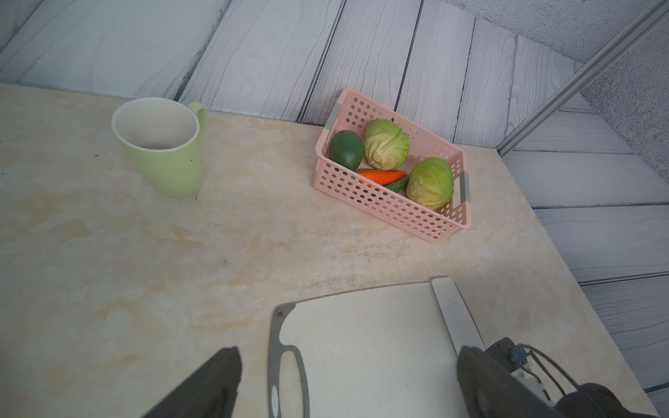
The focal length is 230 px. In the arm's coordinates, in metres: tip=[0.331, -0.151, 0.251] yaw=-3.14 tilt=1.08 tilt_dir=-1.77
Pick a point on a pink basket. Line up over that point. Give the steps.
Pink basket: at (433, 225)
Where the gripper would land: (274, 369)
Error right in the image: about 0.239 m
Error up in the image: about 0.204 m
Image right, in the arm's axes = (cos(yaw), sin(yaw)) = (cos(-3.14), sin(-3.14)) = (-1.000, -0.002)
Image up, in the arm's axes = (-sin(yaw), cos(yaw)) = (0.002, -1.000)
Move = error right * image right + error up * image up = 0.239 * (-1.000, -0.002) + 0.204 * (0.002, -1.000) = (-0.239, -0.204) m
New position = tip + move = (0.331, -0.151) + (-0.239, -0.204) = (0.092, -0.355) m
Distance to move = sqrt((-0.239)^2 + (-0.204)^2) = 0.314 m
Lined up before the move (within 0.02 m)? 0.314 >= 0.02, so no
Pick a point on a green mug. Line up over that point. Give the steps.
Green mug: at (159, 128)
Where the gripper would land: (274, 369)
Error right in the image: about -0.185 m
Error up in the image: about 0.237 m
Image right, in the arm's axes = (cos(yaw), sin(yaw)) = (cos(-3.14), sin(-3.14)) = (-1.000, -0.002)
Image up, in the arm's axes = (-sin(yaw), cos(yaw)) = (0.002, -1.000)
Move = error right * image right + error up * image up = -0.185 * (-1.000, -0.002) + 0.237 * (0.002, -1.000) = (0.185, -0.237) m
New position = tip + move = (0.331, -0.151) + (0.185, -0.237) = (0.516, -0.388) m
Distance to move = sqrt(0.185^2 + (-0.237)^2) = 0.301 m
Lined up before the move (within 0.02 m)? 0.301 >= 0.02, so no
